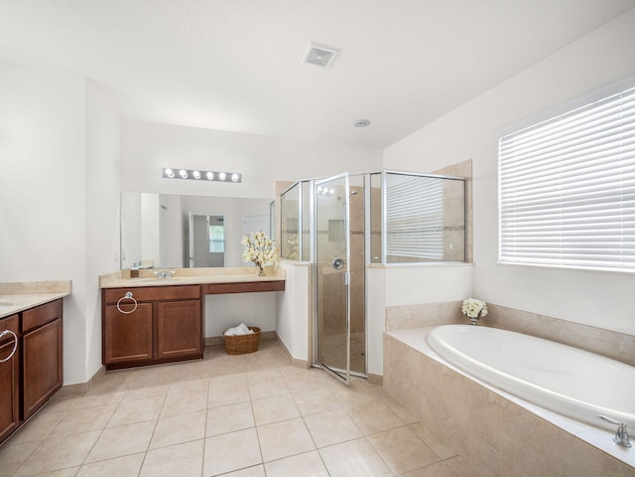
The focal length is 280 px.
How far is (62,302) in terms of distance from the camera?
2293 millimetres

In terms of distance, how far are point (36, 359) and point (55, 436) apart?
0.53 m

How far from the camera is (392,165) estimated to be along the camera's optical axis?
4.02 meters

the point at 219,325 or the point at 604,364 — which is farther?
the point at 219,325

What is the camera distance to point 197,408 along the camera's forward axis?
214cm

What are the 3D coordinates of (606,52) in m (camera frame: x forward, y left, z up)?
(1.81, -1.85, 1.19)

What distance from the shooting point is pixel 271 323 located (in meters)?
3.72

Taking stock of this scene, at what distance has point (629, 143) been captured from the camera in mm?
1735

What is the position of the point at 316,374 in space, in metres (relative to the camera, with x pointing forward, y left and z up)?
(2.71, 0.01, -1.29)

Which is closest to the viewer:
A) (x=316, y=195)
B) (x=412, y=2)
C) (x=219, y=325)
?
(x=412, y=2)

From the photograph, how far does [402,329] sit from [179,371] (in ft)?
7.12

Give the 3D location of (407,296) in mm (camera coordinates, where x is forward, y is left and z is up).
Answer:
(2537, -802, -519)

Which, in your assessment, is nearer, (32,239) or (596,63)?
(596,63)

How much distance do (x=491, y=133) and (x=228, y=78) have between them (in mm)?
2359

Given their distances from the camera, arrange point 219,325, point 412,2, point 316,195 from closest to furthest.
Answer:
point 412,2 < point 316,195 < point 219,325

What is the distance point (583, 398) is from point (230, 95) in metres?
3.51

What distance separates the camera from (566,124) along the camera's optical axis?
2.04 m

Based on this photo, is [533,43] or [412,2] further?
[533,43]

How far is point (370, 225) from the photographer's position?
279 cm

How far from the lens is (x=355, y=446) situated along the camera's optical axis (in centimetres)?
173

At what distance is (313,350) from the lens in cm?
286

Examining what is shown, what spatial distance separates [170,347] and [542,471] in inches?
116

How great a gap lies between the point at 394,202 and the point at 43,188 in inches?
117
